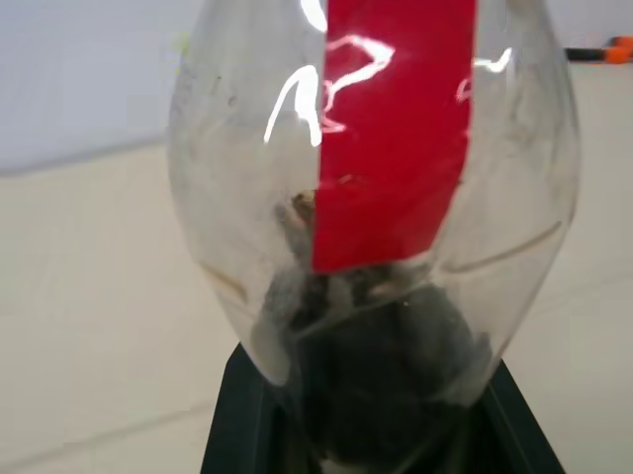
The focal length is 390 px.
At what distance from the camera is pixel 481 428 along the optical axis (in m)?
0.06

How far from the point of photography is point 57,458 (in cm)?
16.2

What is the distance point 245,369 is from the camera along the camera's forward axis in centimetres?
6.8

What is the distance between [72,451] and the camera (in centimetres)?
16.4

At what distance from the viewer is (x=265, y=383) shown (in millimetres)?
64

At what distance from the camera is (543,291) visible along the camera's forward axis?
200 mm
